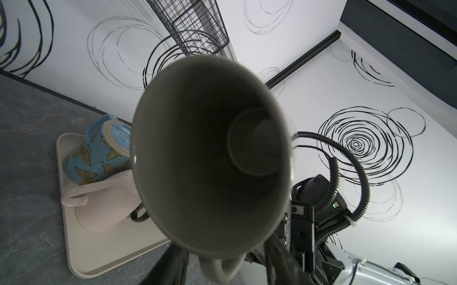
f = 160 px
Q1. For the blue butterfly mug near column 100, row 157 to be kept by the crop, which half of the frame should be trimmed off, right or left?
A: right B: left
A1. A: right

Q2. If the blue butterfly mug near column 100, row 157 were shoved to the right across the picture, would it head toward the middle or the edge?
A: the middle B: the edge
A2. A: the middle

